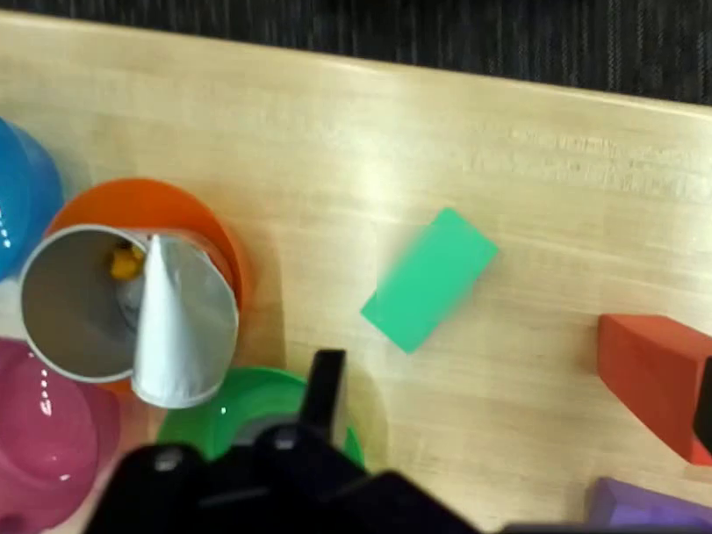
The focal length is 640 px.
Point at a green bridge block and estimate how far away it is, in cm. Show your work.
Location: (427, 278)
Edges: (384, 334), (475, 228)
Apparent size = sqrt((475 - 384)**2 + (334 - 228)**2) = 140 px
Physical size ~ 7.3 cm
Depth = focal length * physical size / apparent size = 640 * 7.3 / 140 = 33.4 cm
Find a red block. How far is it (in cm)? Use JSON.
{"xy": [652, 375], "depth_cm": 27.0}
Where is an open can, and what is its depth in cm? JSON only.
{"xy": [73, 306], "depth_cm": 34.5}
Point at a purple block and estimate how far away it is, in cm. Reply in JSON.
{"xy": [656, 507], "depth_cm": 34.8}
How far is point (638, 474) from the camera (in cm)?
37.6
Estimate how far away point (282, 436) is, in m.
0.112
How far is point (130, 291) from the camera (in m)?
0.378
